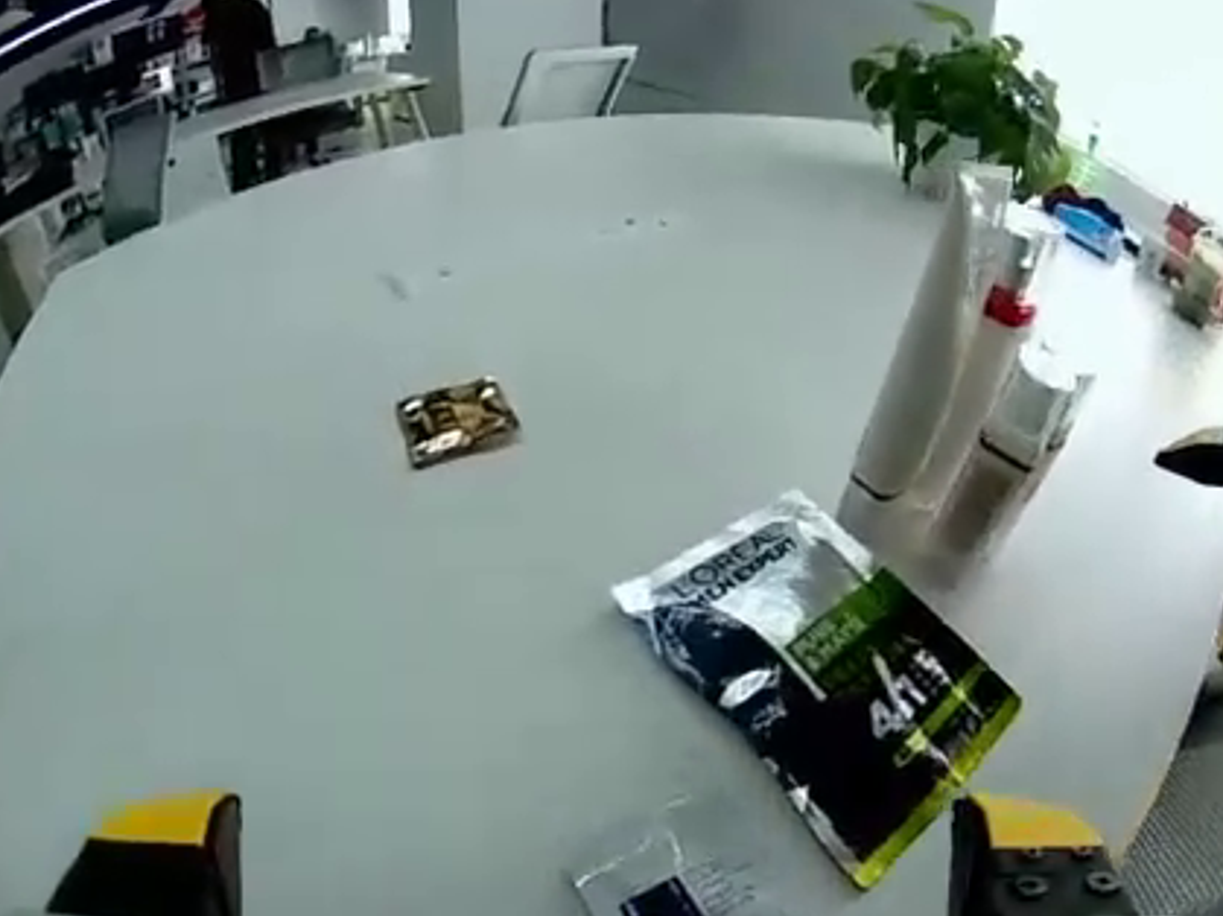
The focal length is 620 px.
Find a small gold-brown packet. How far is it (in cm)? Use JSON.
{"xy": [456, 421], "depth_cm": 34.3}
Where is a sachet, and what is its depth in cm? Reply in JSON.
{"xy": [824, 678], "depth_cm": 23.2}
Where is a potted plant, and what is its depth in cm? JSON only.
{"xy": [964, 100], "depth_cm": 58.9}
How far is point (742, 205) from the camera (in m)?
0.620
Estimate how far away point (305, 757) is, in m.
0.213
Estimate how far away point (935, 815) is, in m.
0.191
